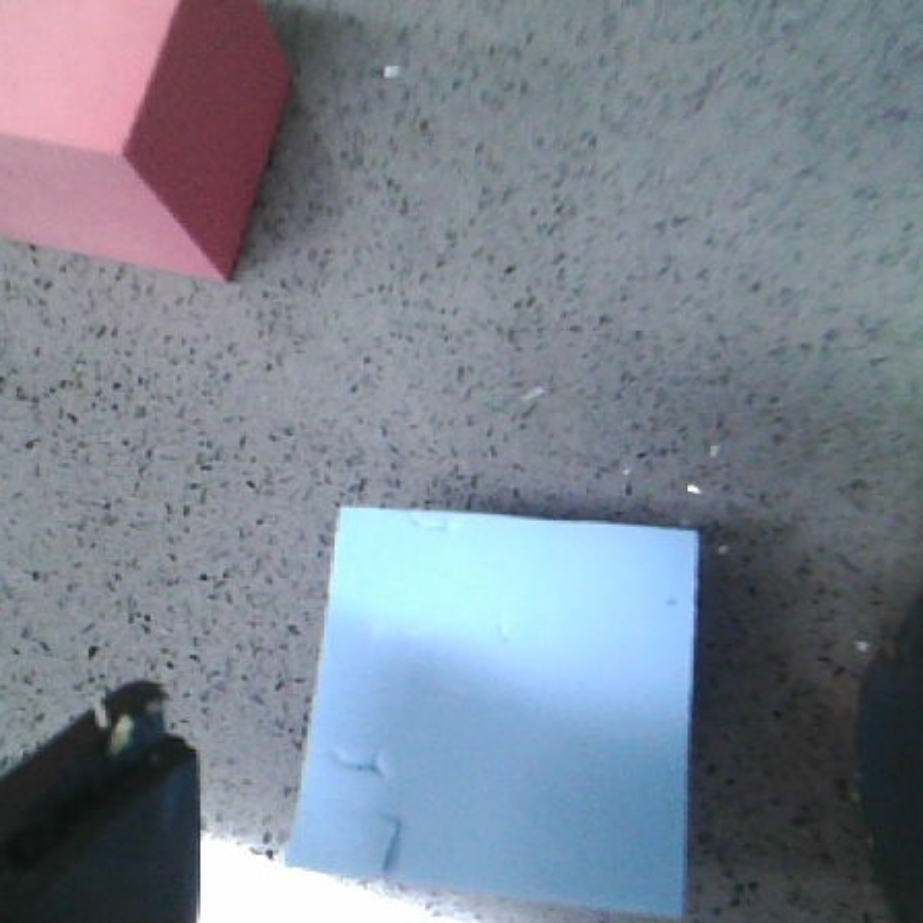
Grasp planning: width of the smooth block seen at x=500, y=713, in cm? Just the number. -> 6.0
